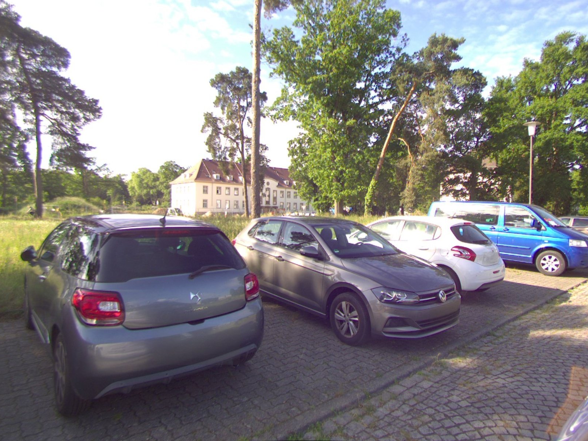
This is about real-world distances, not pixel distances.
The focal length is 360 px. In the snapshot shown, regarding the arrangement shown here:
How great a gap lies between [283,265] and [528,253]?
8264mm

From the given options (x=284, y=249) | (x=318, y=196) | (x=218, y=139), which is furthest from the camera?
(x=318, y=196)

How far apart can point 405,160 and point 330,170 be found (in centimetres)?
861

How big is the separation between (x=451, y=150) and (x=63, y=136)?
4664 cm

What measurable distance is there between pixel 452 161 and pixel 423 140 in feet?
24.5

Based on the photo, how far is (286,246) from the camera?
213 inches

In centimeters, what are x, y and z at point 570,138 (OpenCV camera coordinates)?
(3636, -1040, 4674)

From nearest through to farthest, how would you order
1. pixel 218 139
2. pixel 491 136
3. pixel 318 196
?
pixel 491 136, pixel 218 139, pixel 318 196

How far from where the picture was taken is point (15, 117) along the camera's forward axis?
114 ft

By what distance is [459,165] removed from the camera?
47.4m

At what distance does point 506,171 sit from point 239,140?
36756mm

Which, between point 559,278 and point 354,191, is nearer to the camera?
point 559,278

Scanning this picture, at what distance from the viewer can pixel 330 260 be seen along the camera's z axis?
469 cm

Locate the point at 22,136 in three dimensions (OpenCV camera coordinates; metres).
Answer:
(-25.46, -7.64, 35.02)

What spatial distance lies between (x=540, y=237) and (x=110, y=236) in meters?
10.7

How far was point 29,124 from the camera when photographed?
35935 mm

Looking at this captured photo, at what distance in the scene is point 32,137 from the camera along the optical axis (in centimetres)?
3652

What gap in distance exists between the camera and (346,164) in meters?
41.3

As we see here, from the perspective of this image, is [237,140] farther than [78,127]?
Yes

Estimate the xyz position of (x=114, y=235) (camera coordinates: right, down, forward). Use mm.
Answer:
(-1446, 112, 2992)

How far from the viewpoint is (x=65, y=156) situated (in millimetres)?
41578

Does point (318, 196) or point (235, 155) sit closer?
point (235, 155)

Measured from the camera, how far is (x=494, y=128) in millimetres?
56833
